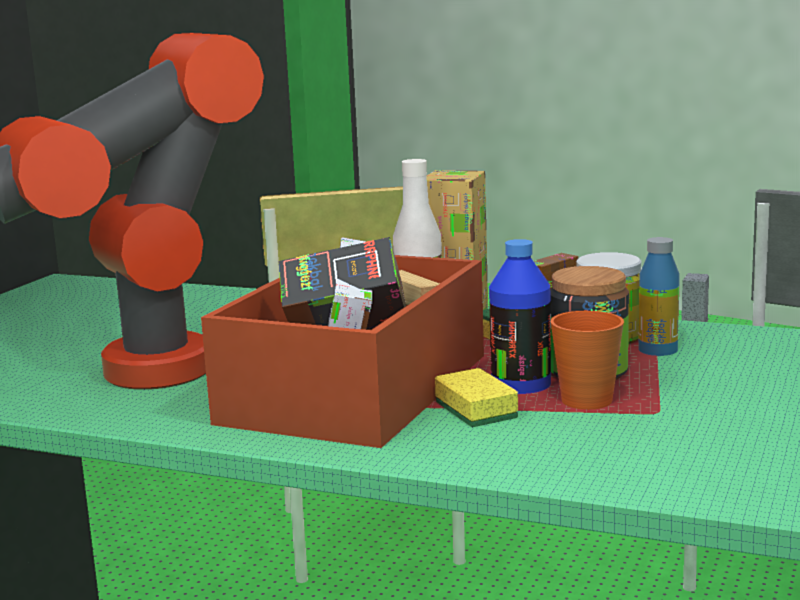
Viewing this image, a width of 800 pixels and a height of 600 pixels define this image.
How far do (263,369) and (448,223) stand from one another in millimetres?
412

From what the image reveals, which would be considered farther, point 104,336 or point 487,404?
point 104,336

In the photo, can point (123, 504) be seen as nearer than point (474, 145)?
Yes

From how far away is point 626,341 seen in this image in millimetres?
1348

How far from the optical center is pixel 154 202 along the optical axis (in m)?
1.366

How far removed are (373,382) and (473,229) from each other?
418 millimetres

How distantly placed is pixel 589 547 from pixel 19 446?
6.200 ft

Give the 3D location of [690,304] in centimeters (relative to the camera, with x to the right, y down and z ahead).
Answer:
(68.3, 1.1, 280.9)

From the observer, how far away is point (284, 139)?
203.15 inches

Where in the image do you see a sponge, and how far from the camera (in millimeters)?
(476, 397), 1232 millimeters

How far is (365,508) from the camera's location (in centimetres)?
317.9

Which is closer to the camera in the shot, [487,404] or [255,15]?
[487,404]

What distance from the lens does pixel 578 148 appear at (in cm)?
489.9

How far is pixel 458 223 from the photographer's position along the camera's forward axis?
1535mm

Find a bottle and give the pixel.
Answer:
(659, 299)

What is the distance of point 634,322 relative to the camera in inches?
57.65

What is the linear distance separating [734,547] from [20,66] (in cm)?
132.8

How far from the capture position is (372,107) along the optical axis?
215.42 inches

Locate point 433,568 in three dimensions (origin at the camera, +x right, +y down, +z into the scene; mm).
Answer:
(80, 641, 2850)
